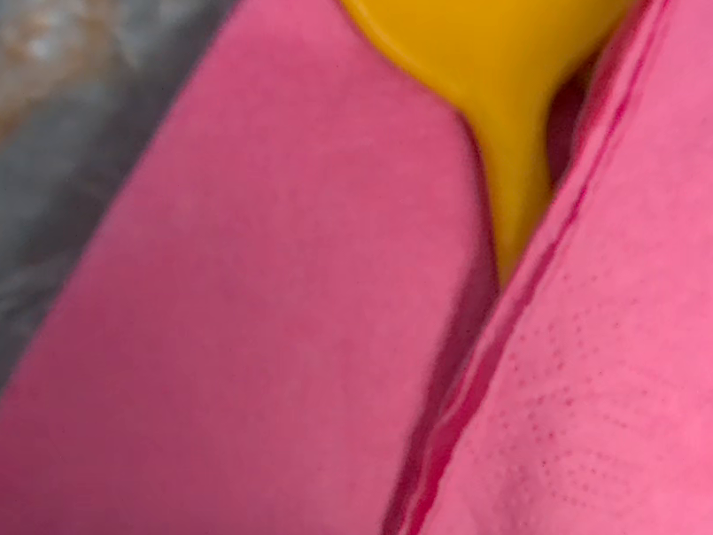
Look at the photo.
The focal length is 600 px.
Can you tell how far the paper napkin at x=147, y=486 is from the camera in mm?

It's roughly 67 mm from the lens.

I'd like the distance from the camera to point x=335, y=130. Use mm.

Estimated at 69 mm.

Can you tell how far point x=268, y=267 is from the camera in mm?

That's 69 mm.

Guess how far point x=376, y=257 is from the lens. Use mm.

Looks like 72 mm.

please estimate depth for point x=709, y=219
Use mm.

About 82 mm from the camera.

